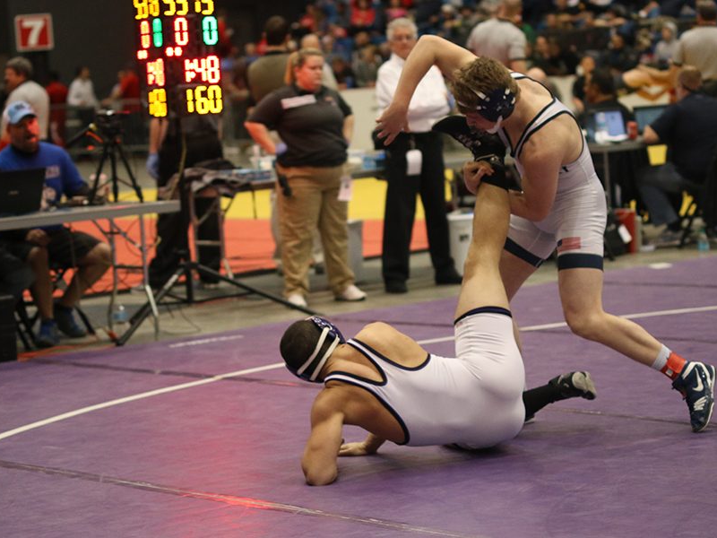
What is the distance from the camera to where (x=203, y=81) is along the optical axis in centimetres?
902

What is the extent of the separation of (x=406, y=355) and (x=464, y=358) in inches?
9.7

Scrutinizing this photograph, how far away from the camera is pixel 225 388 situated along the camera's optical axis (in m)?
7.04

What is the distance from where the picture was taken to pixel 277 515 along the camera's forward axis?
15.4 feet

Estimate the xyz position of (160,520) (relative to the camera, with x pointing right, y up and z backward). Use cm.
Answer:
(-71, -90, -471)

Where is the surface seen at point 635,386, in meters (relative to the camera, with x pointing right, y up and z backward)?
(1.36, -0.58, -6.47)

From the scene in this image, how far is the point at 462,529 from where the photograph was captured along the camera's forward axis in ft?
14.4

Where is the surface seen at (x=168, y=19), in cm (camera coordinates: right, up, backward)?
(-128, 168, -886)

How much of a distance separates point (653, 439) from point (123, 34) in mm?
26464

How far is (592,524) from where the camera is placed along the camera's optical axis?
14.3 ft

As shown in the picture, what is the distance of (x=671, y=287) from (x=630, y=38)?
14.3 metres

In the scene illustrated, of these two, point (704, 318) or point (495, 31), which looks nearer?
point (704, 318)

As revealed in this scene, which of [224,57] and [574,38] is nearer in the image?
[574,38]

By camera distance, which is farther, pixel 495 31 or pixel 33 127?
pixel 495 31

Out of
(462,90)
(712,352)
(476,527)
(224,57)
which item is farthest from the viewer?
(224,57)

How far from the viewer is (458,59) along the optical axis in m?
5.55

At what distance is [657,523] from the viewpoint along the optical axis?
4.34 m

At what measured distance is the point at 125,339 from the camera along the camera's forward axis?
852cm

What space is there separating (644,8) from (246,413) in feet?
67.4

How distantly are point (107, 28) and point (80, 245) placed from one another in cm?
2197

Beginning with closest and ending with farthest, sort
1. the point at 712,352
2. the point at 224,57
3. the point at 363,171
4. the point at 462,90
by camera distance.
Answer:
the point at 462,90, the point at 712,352, the point at 363,171, the point at 224,57

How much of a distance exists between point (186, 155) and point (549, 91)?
558 cm

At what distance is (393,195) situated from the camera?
10.3 meters
